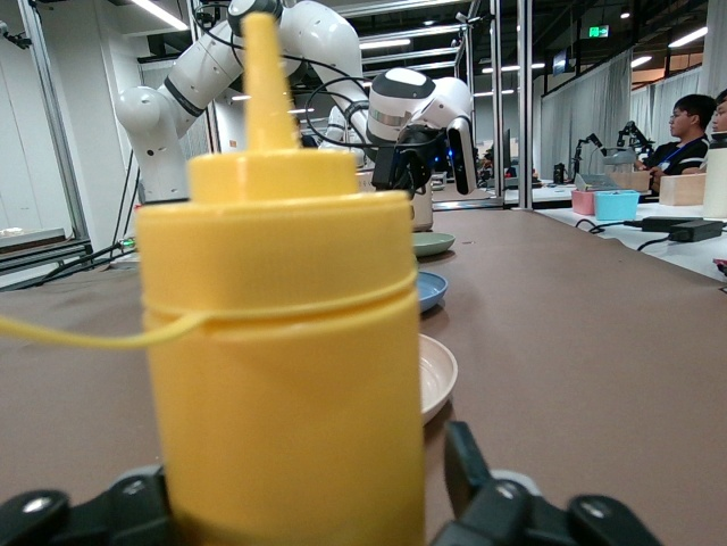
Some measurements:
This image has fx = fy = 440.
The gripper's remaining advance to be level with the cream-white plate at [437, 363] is 19.3cm.
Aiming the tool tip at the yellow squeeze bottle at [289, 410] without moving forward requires 0.4cm to the left and 4.5cm up.
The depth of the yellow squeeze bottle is 7.8cm.
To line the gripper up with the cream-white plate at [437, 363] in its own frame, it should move 7.1cm to the right and 3.5cm down.
